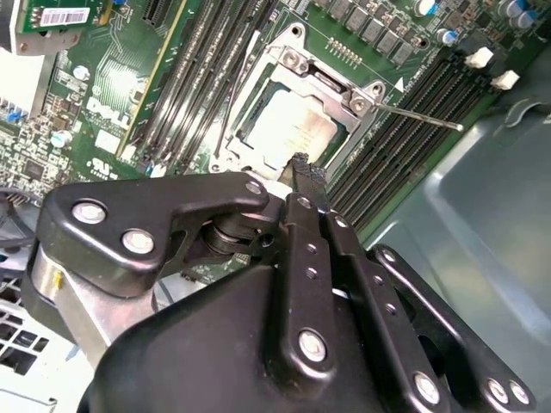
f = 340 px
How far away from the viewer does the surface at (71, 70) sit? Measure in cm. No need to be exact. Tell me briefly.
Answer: It's roughly 19 cm from the lens.
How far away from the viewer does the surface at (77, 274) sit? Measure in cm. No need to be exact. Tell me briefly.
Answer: It's roughly 7 cm from the lens.
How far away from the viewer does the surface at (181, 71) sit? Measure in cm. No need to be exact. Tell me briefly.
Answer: It's roughly 19 cm from the lens.
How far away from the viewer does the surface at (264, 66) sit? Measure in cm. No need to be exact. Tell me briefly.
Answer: It's roughly 19 cm from the lens.
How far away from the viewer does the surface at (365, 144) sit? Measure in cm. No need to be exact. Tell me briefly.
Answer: It's roughly 21 cm from the lens.
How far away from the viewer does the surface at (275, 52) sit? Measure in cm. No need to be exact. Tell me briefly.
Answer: It's roughly 19 cm from the lens.
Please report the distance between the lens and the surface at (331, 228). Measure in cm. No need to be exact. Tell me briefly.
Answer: The camera is 13 cm from the surface at (331, 228).
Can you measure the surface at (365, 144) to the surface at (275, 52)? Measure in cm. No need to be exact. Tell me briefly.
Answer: 8 cm or so.
